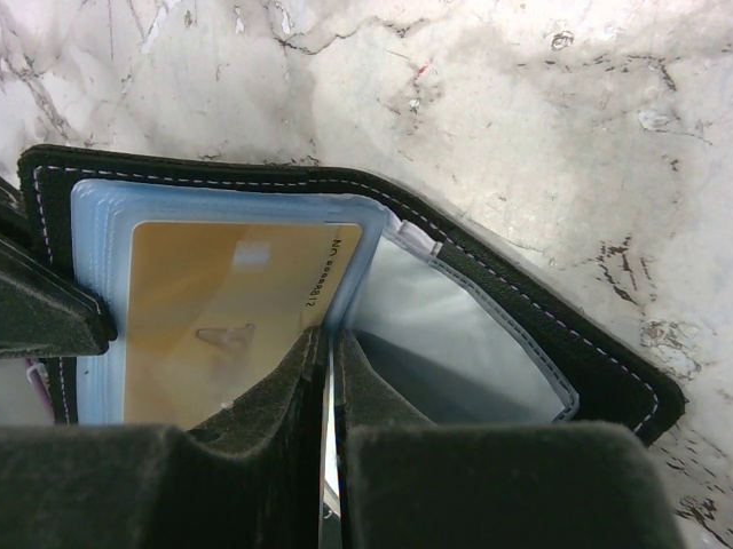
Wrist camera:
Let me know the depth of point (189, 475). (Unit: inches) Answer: 1.5
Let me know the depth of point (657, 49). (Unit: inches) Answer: 3.5
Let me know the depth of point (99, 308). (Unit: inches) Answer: 4.4
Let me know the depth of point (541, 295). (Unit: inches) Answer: 4.3
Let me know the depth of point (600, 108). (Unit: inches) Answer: 3.8
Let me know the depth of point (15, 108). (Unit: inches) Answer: 12.6
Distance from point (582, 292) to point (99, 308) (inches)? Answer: 4.2
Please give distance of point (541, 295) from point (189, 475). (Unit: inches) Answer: 3.4
